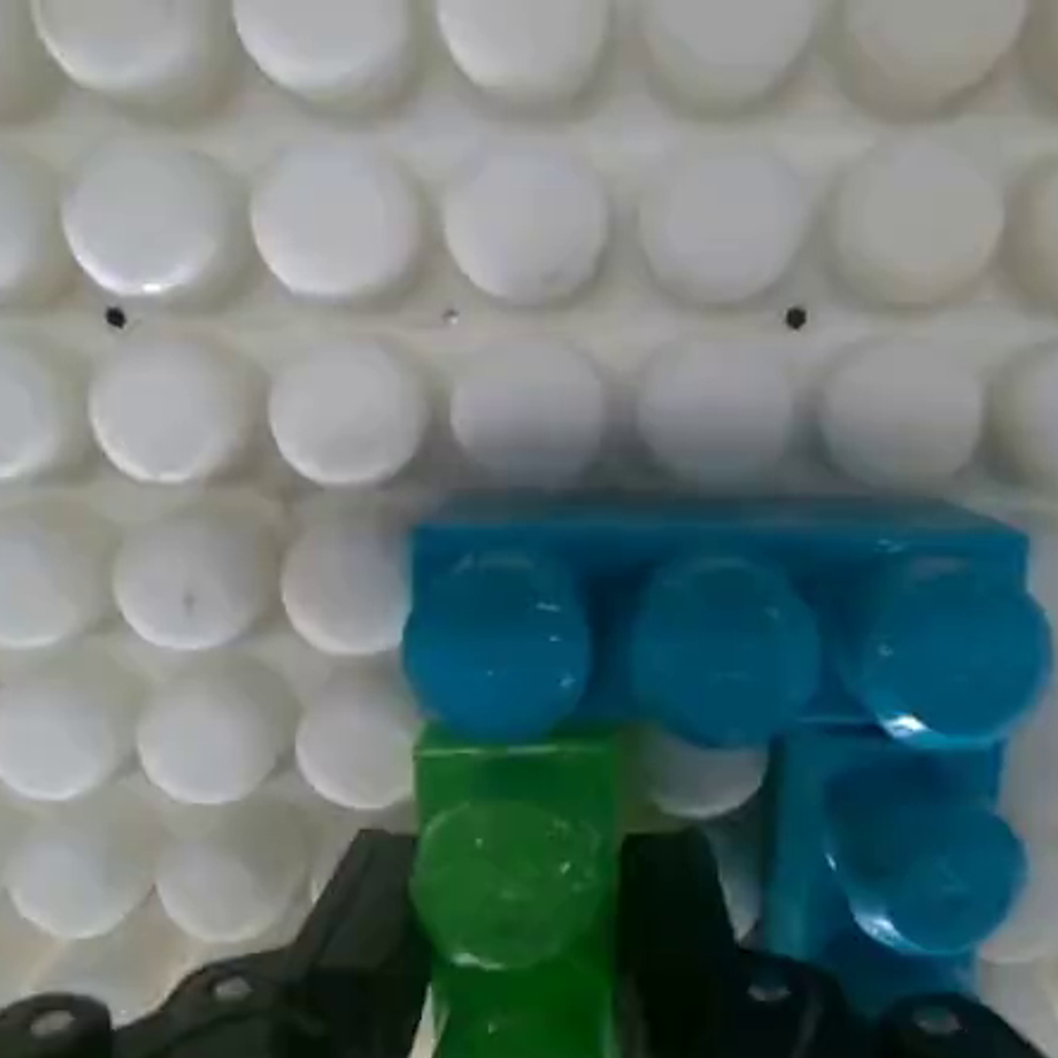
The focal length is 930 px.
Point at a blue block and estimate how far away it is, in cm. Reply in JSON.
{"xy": [723, 620], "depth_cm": 13.0}
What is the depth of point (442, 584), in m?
0.133
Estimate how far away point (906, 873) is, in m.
0.134
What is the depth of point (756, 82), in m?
0.142
